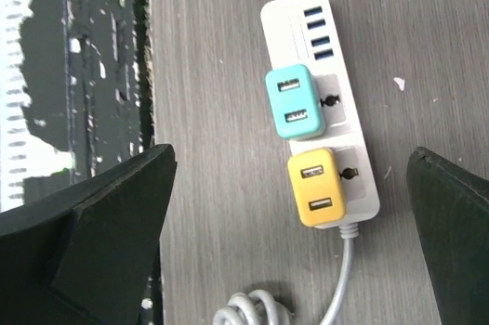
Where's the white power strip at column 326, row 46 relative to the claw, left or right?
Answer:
The answer is right.
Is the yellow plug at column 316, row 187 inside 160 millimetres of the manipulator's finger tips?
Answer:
Yes.
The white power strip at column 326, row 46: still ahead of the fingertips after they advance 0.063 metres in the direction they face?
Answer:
Yes.
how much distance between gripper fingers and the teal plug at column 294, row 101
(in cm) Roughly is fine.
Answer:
Around 8 centimetres, I'd say.
